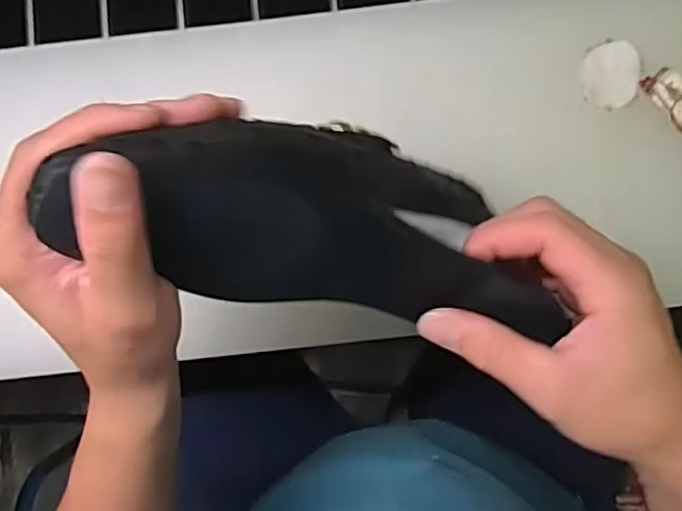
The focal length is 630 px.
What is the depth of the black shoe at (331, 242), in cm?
30.0
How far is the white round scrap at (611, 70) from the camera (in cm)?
44.4
